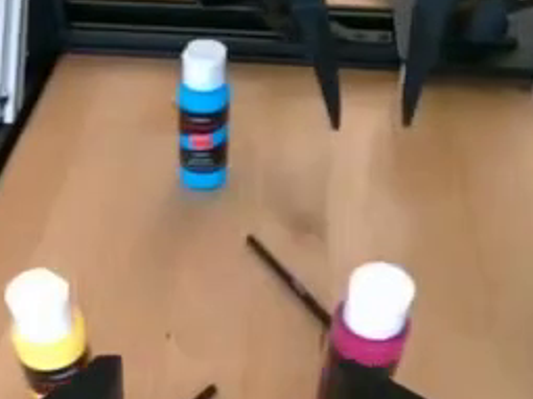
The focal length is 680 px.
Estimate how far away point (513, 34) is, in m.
0.545
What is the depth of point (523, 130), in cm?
50.9
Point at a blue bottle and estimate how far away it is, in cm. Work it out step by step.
Pixel: (203, 109)
Opposite edges: (203, 40), (203, 189)
Apparent size = 189 − 40 = 149 px
Actual size ≈ 10.0 cm
Depth = focal length × actual size / apparent size = 680 × 10.0 / 149 = 45.6 cm
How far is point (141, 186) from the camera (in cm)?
48.3
